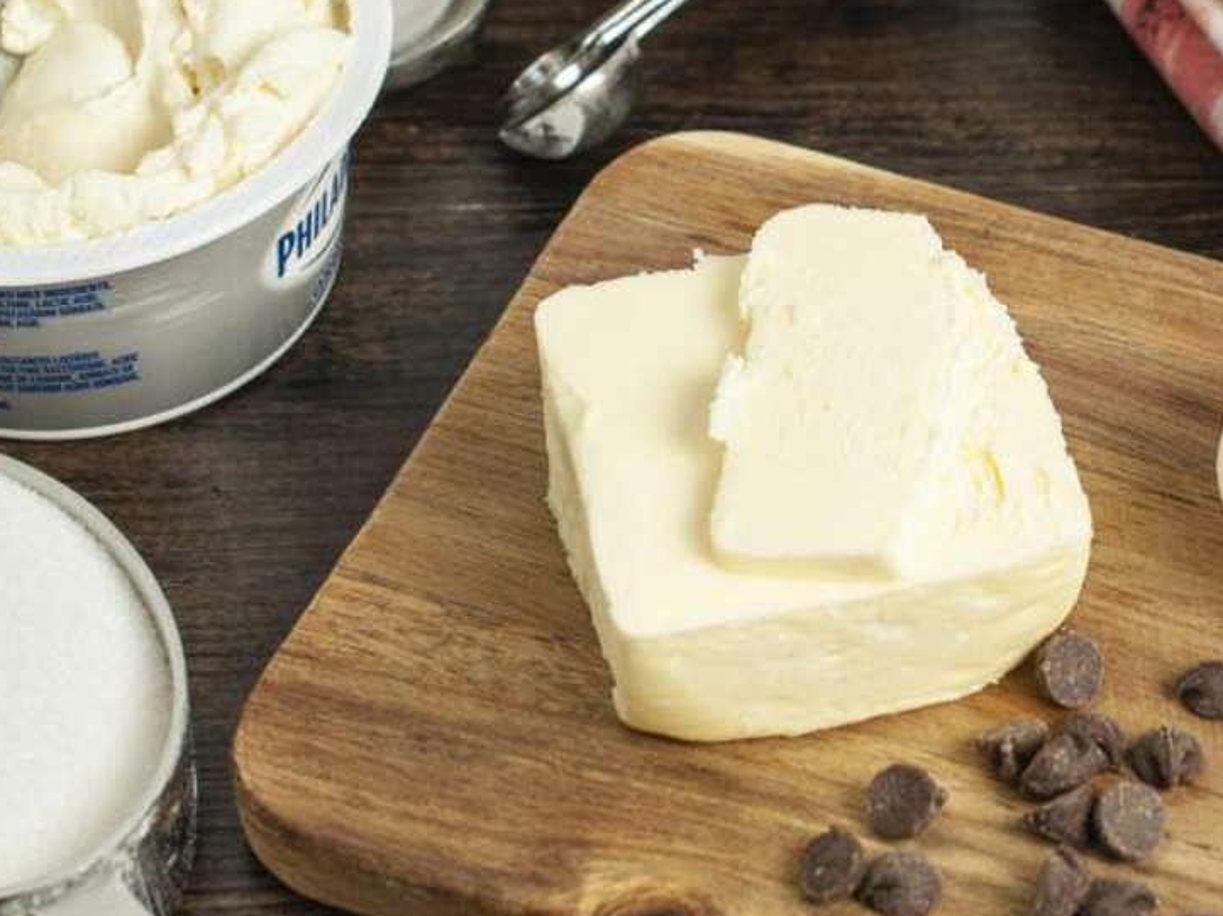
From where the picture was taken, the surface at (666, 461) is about 539 mm away.
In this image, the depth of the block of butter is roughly 533 mm.
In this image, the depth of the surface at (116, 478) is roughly 587 mm.
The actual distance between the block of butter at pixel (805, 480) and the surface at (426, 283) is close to 108 mm.
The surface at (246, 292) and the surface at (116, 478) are 33 mm apart.
